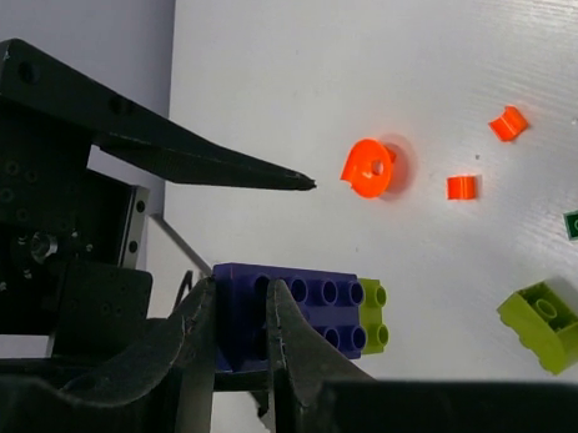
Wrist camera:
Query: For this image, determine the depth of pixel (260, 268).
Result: ~15.0 cm
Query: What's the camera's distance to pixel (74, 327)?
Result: ~19.5 cm
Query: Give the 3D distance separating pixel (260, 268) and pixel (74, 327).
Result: ~9.5 cm
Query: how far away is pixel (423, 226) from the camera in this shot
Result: ~37.9 cm
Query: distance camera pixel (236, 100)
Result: ~57.0 cm
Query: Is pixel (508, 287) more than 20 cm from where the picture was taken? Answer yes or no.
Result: yes
